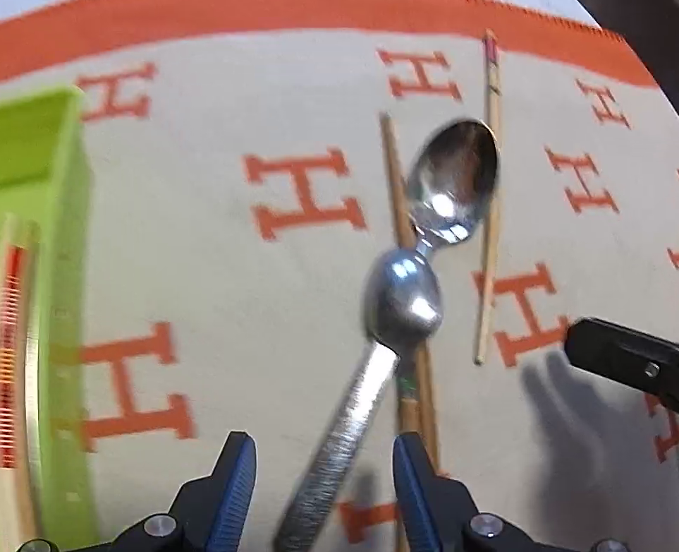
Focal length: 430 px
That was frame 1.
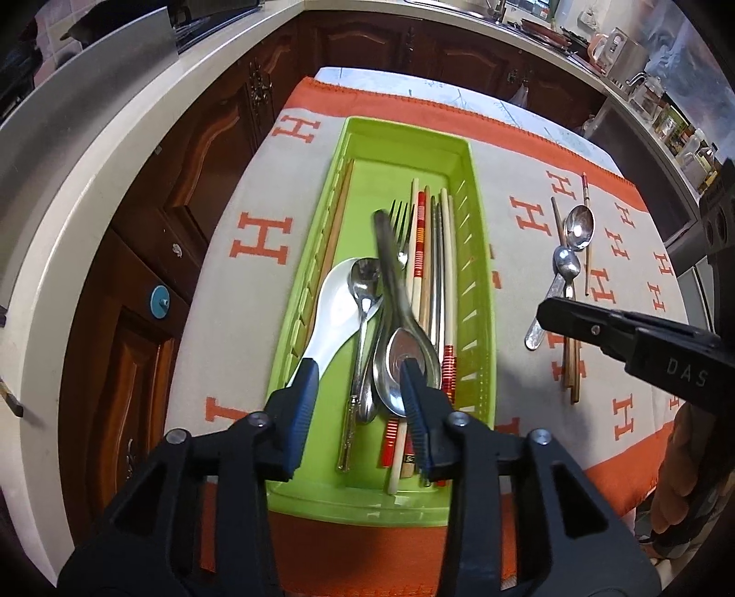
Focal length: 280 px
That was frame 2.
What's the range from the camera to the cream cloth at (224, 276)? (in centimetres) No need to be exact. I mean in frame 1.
16 centimeters from the camera.

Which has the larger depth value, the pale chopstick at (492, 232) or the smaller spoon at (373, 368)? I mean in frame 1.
That would be the pale chopstick.

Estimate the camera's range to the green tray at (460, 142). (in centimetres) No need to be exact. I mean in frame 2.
It's about 22 centimeters away.

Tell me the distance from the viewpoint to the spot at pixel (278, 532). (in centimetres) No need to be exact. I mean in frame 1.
Approximately 13 centimeters.

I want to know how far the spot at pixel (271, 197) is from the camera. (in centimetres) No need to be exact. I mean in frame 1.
Estimated at 18 centimeters.

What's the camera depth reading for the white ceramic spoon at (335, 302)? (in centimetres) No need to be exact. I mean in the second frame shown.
About 18 centimeters.

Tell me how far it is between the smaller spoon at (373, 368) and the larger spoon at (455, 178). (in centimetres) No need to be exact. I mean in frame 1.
~9 centimeters

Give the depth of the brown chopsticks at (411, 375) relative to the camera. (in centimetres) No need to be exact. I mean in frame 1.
Roughly 16 centimeters from the viewpoint.

